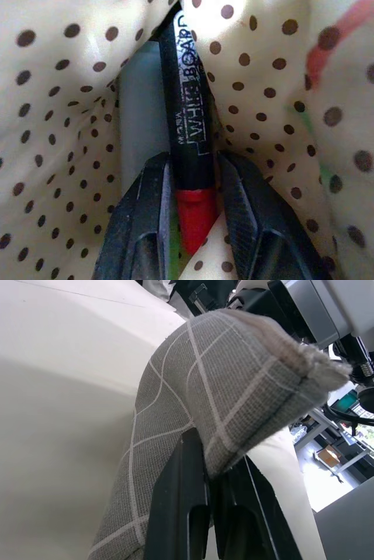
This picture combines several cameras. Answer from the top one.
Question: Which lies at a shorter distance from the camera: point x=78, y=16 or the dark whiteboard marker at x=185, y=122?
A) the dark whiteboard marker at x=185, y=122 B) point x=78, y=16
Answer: B

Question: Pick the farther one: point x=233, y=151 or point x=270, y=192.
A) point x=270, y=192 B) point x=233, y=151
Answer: B

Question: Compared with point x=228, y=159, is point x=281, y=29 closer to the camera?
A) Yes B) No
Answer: A

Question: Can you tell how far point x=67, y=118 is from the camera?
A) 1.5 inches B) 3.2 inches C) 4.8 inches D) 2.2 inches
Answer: B

